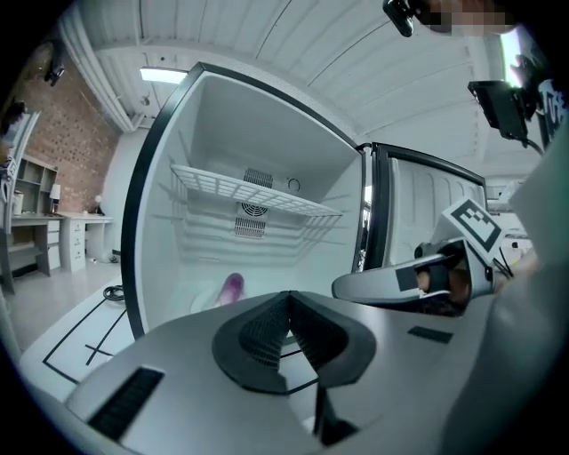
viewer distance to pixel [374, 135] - 1.847 m.
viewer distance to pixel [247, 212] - 0.366 m.
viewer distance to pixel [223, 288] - 0.251 m.
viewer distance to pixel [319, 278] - 0.357 m.
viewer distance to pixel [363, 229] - 0.275 m.
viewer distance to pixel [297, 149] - 0.306 m.
